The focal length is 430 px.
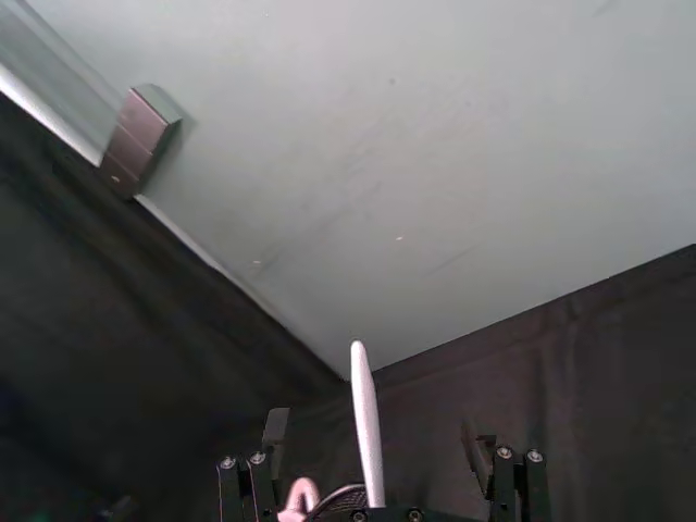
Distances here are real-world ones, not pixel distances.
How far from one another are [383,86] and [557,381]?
49.0 cm

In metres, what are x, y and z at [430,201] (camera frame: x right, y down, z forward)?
(0.141, -0.102, 0.731)

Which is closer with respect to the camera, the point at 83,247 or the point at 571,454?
the point at 571,454

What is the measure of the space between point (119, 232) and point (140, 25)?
430 mm

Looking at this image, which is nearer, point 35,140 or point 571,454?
point 571,454

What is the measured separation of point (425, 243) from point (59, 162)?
798mm

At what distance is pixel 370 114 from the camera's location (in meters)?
0.678

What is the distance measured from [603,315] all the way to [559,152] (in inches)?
13.96

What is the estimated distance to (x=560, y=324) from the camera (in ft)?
1.201

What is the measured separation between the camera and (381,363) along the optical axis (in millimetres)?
1026

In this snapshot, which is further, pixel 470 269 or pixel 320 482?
pixel 470 269

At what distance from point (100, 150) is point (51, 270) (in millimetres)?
273

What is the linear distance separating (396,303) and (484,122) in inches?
16.21

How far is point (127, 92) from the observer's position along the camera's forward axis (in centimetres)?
81.3

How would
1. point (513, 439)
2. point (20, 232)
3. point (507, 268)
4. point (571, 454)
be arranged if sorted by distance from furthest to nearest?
point (20, 232) > point (507, 268) > point (513, 439) > point (571, 454)

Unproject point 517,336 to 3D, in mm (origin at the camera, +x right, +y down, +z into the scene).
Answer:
(157, 69, 395)

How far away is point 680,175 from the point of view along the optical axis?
576mm

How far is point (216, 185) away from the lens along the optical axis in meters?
0.878

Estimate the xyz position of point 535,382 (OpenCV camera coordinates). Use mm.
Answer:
(151, 97, 342)

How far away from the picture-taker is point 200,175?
2.877 ft

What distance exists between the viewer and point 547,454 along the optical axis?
0.951 feet

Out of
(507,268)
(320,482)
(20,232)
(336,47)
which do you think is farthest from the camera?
(20,232)

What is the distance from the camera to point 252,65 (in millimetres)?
696
